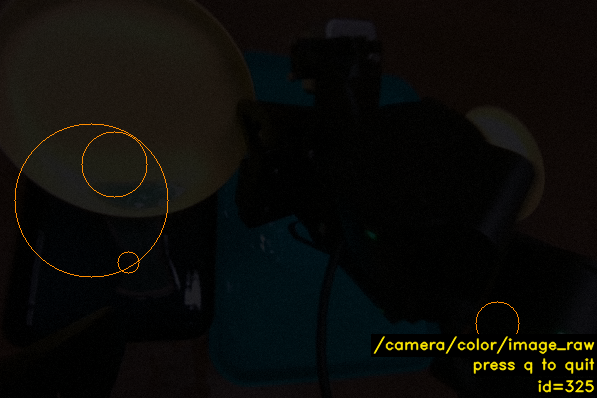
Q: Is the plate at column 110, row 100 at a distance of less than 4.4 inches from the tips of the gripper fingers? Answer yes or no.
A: No.
